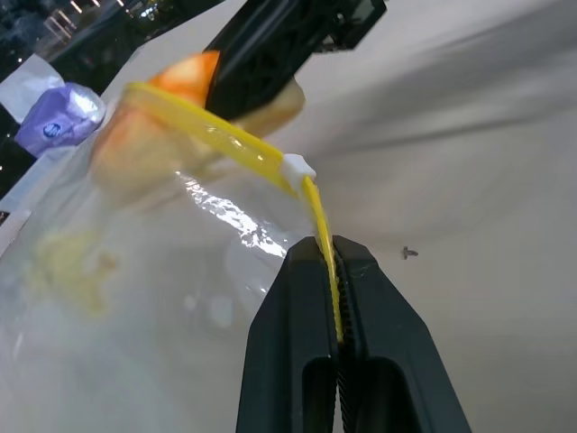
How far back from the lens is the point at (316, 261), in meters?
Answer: 0.078 meters
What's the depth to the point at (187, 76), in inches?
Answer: 4.9 inches
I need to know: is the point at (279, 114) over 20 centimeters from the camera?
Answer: no
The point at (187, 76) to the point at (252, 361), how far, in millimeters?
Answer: 102 millimeters
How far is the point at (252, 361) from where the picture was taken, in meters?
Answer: 0.061 meters
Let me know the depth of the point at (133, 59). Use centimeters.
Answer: 73.6 centimeters
